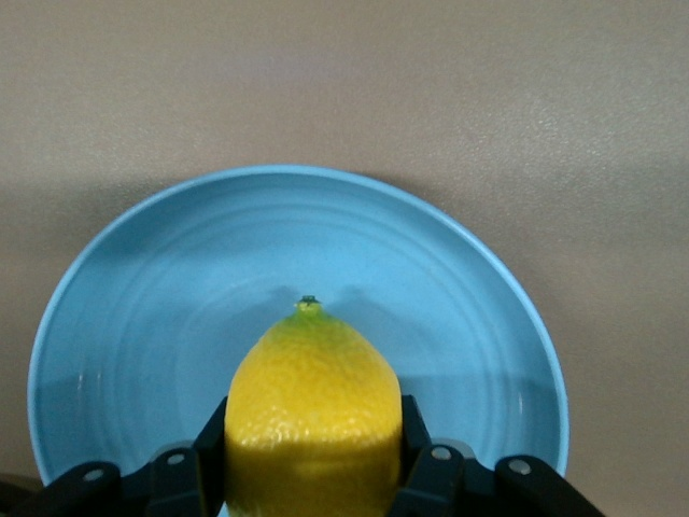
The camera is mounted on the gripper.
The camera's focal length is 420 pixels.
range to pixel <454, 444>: 6.4 inches.
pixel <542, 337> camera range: 5.3 inches.
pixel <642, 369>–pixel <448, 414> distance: 3.1 inches.
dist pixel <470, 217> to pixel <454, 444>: 3.5 inches.
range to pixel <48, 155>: 6.5 inches.
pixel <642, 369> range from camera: 6.4 inches.
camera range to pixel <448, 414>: 6.3 inches.
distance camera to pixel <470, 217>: 6.2 inches.
